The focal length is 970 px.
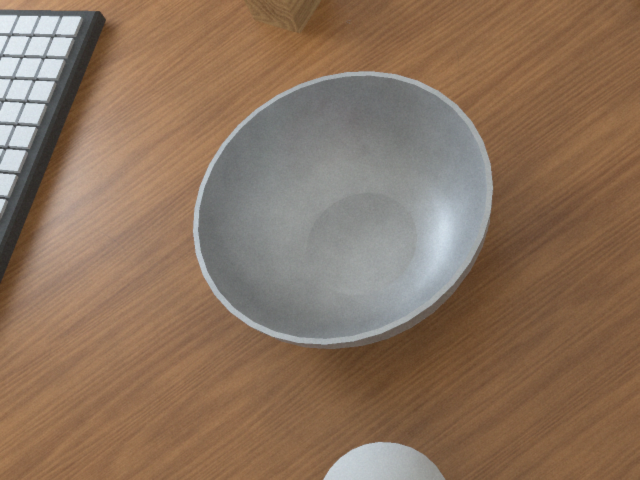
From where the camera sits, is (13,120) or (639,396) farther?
(13,120)

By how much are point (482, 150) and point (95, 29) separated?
1.095 ft

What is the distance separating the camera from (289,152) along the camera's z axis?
0.590m

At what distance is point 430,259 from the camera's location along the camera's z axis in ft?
1.815

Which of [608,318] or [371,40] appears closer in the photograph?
[608,318]

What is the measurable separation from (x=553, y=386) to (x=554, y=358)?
1.5 centimetres

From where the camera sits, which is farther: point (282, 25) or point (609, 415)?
point (282, 25)

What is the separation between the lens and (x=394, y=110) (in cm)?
57.2

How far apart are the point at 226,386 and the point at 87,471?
3.70 inches

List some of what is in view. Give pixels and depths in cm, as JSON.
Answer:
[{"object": "bowl", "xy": [344, 210], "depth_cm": 58.6}]

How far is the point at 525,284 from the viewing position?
0.537 metres

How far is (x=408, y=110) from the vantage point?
566 millimetres

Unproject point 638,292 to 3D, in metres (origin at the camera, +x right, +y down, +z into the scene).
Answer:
(0.169, 0.028, 0.517)

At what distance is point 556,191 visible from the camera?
21.93 inches

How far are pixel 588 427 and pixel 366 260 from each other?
0.156 meters

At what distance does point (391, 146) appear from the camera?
58.2 cm

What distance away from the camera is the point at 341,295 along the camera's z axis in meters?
0.561

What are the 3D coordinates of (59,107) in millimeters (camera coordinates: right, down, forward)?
(-182, -93, 679)
